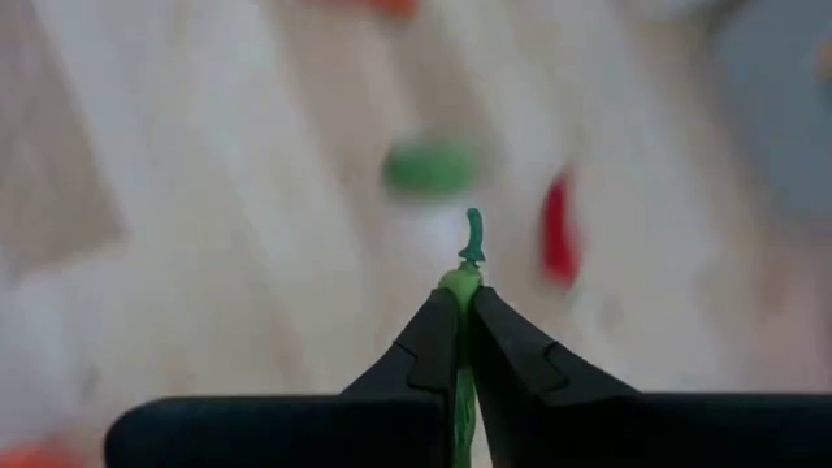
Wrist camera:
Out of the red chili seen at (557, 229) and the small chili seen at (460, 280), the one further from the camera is the red chili.
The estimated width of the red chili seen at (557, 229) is 1.8 cm.
